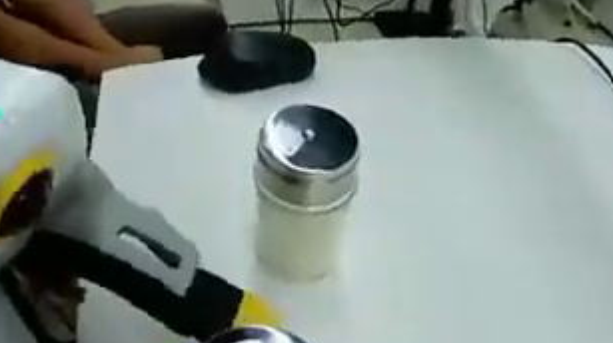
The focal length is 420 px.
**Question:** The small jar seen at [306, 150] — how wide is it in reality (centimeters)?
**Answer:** The small jar seen at [306, 150]: about 4.2 centimeters.

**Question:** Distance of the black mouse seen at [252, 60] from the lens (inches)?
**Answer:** 13.5 inches, roughly.

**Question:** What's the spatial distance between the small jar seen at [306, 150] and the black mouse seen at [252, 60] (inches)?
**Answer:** Around 7.7 inches, point to point.

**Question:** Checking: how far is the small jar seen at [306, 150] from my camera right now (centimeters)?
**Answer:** Maybe 17.2 centimeters.

